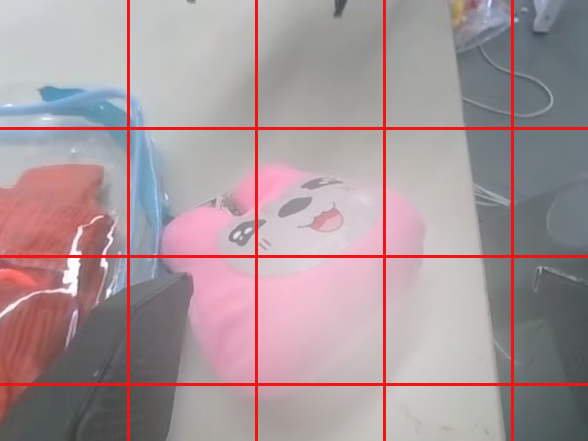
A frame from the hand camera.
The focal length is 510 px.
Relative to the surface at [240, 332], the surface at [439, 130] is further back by 12.0 centimeters.
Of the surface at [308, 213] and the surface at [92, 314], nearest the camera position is the surface at [92, 314].
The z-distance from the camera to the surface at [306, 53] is 31.5 centimeters.
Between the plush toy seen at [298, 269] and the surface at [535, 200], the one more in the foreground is the plush toy seen at [298, 269].
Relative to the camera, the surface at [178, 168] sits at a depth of 25.3 centimeters.
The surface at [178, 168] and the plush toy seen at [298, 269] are 12.1 centimeters apart.
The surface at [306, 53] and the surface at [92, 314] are 26.9 centimeters apart.
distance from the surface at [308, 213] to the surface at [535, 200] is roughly 30.9 centimeters
